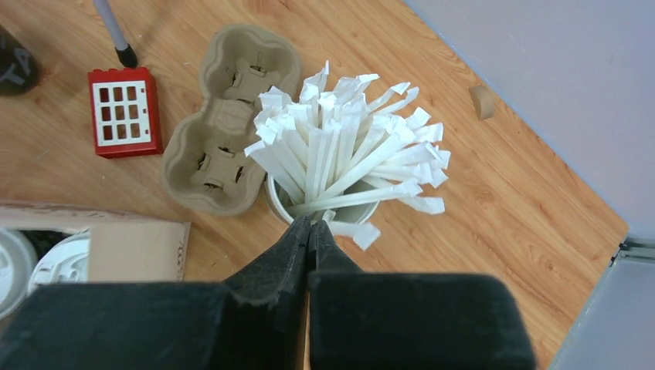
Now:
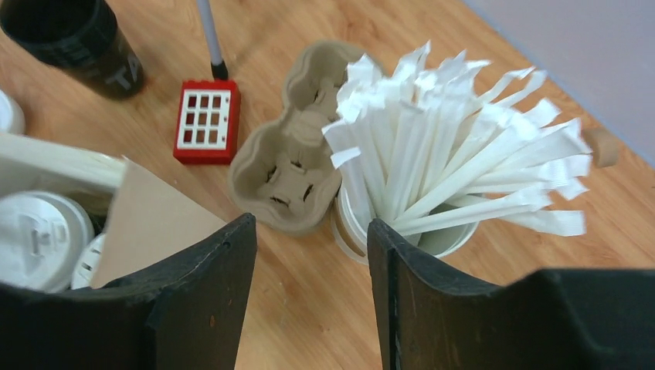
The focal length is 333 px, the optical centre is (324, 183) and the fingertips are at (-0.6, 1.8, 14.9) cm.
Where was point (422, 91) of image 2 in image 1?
[325, 110]
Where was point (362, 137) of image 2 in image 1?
[281, 151]
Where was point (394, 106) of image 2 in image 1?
[303, 125]
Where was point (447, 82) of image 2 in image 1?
[344, 105]
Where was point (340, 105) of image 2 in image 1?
[258, 129]
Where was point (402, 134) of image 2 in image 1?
[312, 145]
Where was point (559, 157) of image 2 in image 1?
[426, 160]
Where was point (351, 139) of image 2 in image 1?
[272, 155]
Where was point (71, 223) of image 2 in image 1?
[10, 249]
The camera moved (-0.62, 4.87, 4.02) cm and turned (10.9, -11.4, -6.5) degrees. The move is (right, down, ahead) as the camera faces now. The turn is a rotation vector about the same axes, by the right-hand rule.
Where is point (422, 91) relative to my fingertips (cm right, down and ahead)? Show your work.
In image 1: (325, 110)
Lens distortion: small
Without the rotation = (325, 110) rotated by (-10.9, 11.4, 6.5) degrees = (396, 178)
Parallax in y = 178 - 91 = 87 px
Pixels from centre = 178 - 183 = -5 px
Depth = (focal length * move down - pixels from centre * move ahead) / parallax = (333 * 4.87 - (-5) * 4.02) / 87 = (1621.71 - (-20.1)) / 87 = 1641.81 / 87 = 18.9 cm
Right of the camera = (x - centre x) * depth / focal length = (422 - 324) * 18.9 / 333 = 5.6 cm
Down from the camera = (y - centre y) * depth / focal length = (91 - 183) * 18.9 / 333 = -5.2 cm
From the fingertips = (right, down, depth) - fingertips = (5.6, -5.2, 18.9) - (-0.6, 1.8, 14.9) = (6.2, -7.0, 4.0) cm
If I closed now, would that point be between the fingertips? no
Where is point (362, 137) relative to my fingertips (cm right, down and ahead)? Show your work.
In image 1: (281, 151)
Lens distortion: small
Without the rotation = (281, 151) rotated by (-10.9, 11.4, 6.5) degrees = (348, 214)
Parallax in y = 214 - 137 = 77 px
Pixels from centre = 214 - 183 = 31 px
Depth = (focal length * move down - pixels from centre * move ahead) / parallax = (333 * 4.87 - 31 * 4.02) / 77 = (1621.71 - 124.62) / 77 = 1497.09 / 77 = 19.4 cm
Right of the camera = (x - centre x) * depth / focal length = (362 - 324) * 19.4 / 333 = 2.2 cm
Down from the camera = (y - centre y) * depth / focal length = (137 - 183) * 19.4 / 333 = -2.7 cm
From the fingertips = (right, down, depth) - fingertips = (2.2, -2.7, 19.4) - (-0.6, 1.8, 14.9) = (2.8, -4.5, 4.5) cm
If I closed now, would that point be between the fingertips? no
